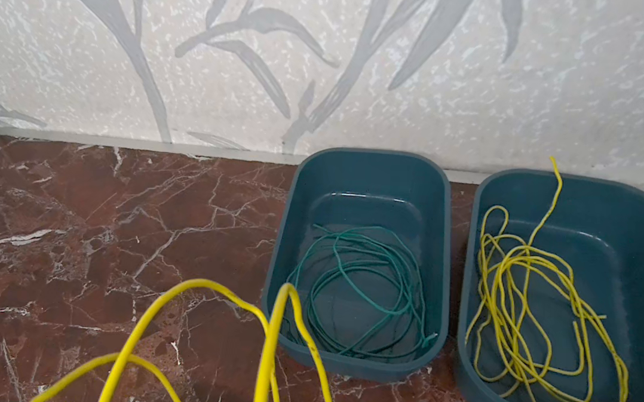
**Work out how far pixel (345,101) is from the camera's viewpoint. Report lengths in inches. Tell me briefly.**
The range from the camera to pixel (345,101) is 21.9 inches.

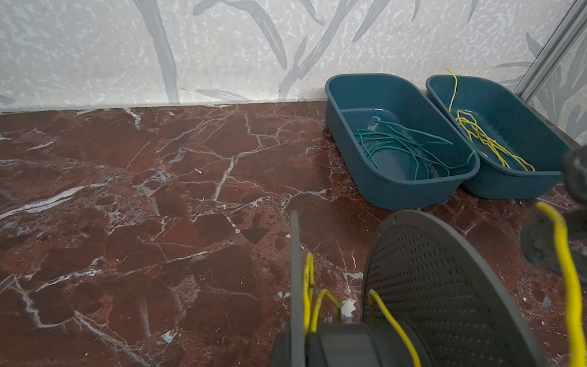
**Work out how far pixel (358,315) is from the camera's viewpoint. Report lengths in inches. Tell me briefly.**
The range from the camera to pixel (358,315) is 10.8 inches.

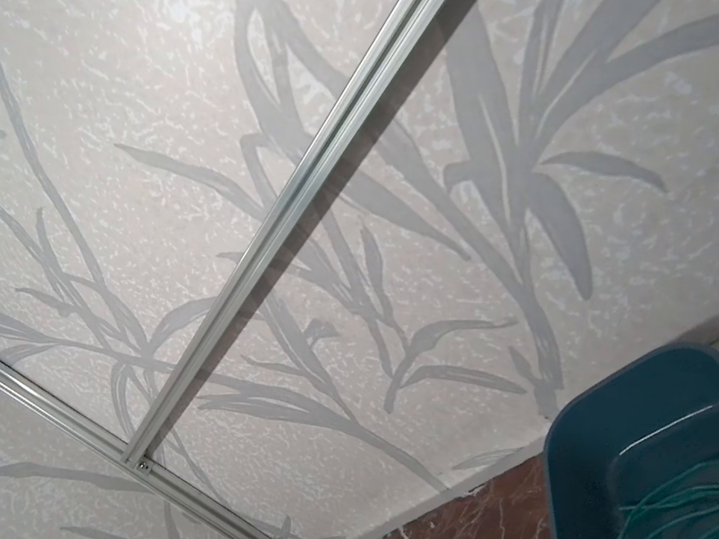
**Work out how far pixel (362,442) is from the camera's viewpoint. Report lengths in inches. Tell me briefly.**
The range from the camera to pixel (362,442) is 29.5 inches.

